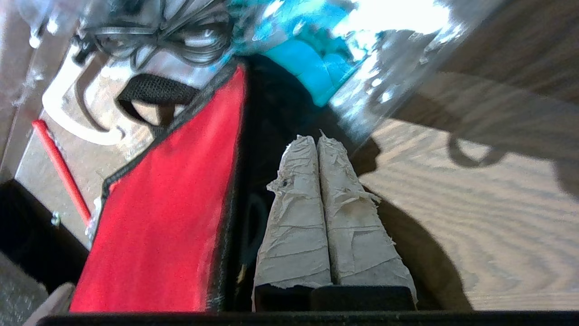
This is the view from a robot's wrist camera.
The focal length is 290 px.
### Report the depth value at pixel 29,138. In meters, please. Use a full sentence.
Pixel 29,138 is at a depth of 0.447m.

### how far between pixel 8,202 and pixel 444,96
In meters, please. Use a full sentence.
A string stretched from pixel 8,202 to pixel 444,96 would measure 0.796m.

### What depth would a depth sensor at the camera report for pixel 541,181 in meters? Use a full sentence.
From the lens, pixel 541,181 is about 0.158m away.

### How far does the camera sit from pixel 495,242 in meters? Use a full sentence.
Relative to the camera, pixel 495,242 sits at a depth of 0.190m.

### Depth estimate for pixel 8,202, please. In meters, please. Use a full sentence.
Pixel 8,202 sits 0.588m from the camera.

